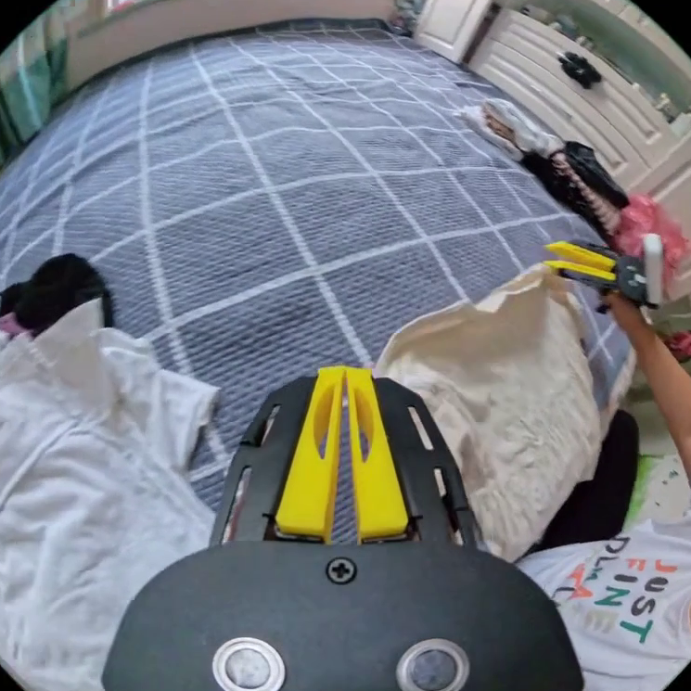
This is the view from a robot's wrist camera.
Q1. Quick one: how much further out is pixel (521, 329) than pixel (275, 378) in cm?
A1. Pixel (521, 329) sits 9.0 cm further back.

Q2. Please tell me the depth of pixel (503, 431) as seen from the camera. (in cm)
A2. About 30.2 cm from the camera.

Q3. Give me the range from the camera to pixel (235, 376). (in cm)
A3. 26.1 cm, roughly.

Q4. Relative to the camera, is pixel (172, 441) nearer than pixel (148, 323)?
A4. Yes.

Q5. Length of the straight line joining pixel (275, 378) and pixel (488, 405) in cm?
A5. roughly 27.0 cm

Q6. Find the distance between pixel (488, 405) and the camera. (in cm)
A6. 30.9 cm from the camera.

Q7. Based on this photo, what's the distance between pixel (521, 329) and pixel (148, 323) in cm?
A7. About 51.6 cm apart.

